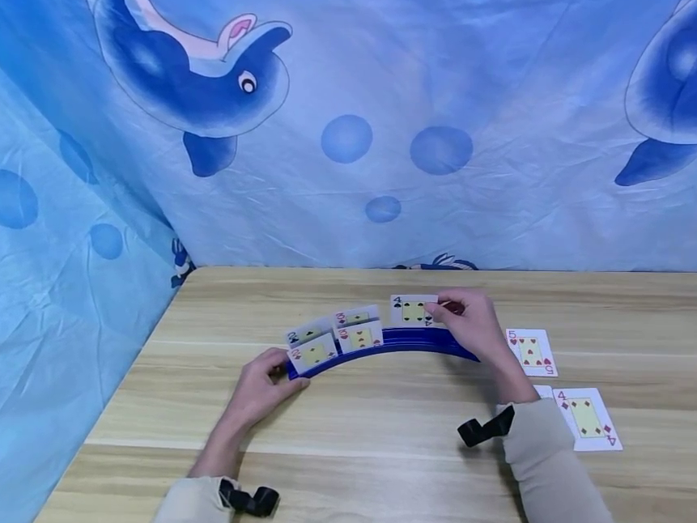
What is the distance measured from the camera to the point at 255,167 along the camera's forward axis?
1.912 feet

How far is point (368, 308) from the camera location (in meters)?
0.526

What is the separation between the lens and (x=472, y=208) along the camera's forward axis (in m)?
0.586

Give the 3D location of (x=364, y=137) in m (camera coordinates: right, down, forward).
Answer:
(0.023, -0.193, 0.528)

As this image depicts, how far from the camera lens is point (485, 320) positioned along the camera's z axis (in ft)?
1.434

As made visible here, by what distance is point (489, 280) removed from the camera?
659 mm

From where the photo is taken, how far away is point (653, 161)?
47.1 cm

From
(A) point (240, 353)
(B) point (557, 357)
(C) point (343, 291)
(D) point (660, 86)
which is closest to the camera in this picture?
(D) point (660, 86)

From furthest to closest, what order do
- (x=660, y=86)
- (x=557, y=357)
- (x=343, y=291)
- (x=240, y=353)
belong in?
(x=343, y=291)
(x=240, y=353)
(x=557, y=357)
(x=660, y=86)

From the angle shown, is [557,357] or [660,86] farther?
[557,357]

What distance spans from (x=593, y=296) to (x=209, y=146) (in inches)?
25.85

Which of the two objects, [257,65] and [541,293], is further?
[541,293]

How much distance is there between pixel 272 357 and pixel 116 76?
0.445 meters

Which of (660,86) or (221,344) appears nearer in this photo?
(660,86)

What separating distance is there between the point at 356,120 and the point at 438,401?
44.2cm

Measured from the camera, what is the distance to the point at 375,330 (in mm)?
542

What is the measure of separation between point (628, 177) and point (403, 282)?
402 mm

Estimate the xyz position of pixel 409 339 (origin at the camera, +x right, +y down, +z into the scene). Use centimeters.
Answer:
(9.3, 13.2, 56.1)

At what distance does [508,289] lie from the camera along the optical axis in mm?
629

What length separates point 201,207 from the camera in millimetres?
661

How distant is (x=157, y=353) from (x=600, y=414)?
65.6 cm

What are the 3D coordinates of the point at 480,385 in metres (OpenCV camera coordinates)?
(0.188, 0.196, 0.515)

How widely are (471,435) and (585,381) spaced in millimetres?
219
